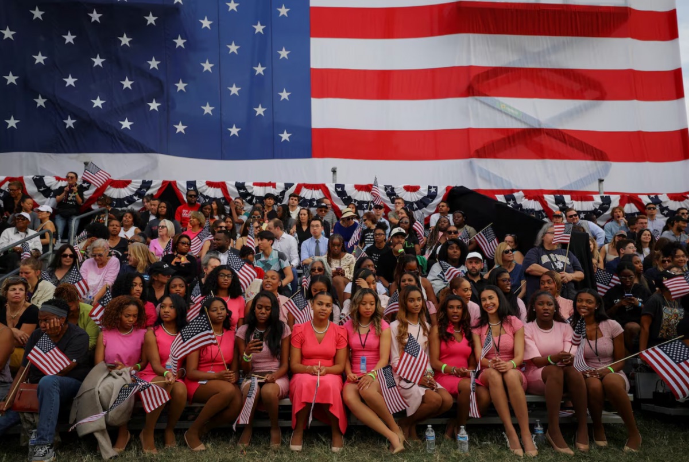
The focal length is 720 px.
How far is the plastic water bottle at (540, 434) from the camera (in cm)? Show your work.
Edge pixels: (536, 419), (540, 446)
Real size ≈ 22.9 cm
Apparent size = √((540 - 536)² + (446 - 419)²) = 27 px
Depth = focal length × real size / apparent size = 720 × 22.9 / 27 = 610.7 cm
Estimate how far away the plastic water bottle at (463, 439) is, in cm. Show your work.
Edge pixels: (462, 425), (462, 453)
Real size ≈ 22.2 cm
Apparent size = 453 - 425 = 28 px
Depth = focal length × real size / apparent size = 720 × 22.2 / 28 = 570.9 cm
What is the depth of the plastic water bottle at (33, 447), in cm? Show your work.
Edge pixels: (33, 429), (31, 461)
Real size ≈ 25.0 cm
Apparent size = √((33 - 31)² + (461 - 429)²) = 32 px
Depth = focal length × real size / apparent size = 720 × 25.0 / 32 = 562.5 cm
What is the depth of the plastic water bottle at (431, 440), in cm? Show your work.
Edge pixels: (429, 424), (431, 453)
Real size ≈ 23.4 cm
Apparent size = √((431 - 429)² + (453 - 424)²) = 29 px
Depth = focal length × real size / apparent size = 720 × 23.4 / 29 = 581.0 cm
